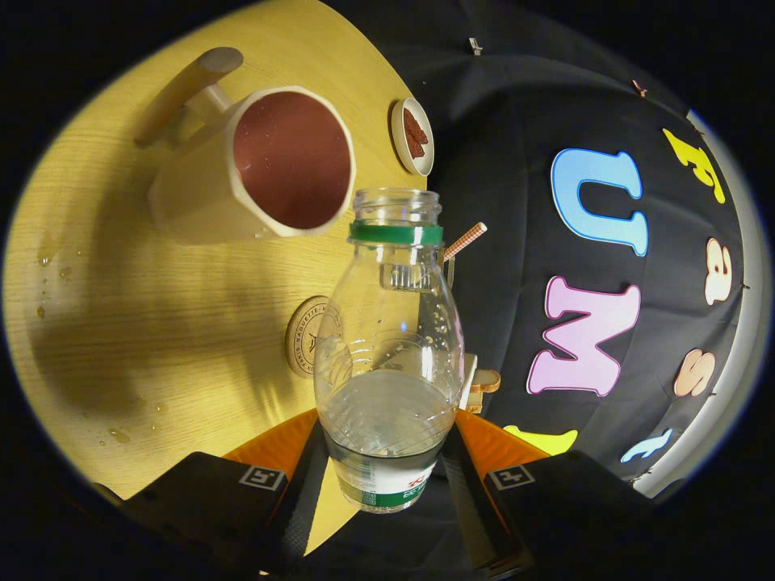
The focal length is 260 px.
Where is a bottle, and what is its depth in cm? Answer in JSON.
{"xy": [388, 363], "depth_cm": 9.1}
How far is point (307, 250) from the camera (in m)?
0.24
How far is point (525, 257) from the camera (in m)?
0.56
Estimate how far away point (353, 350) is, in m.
0.09
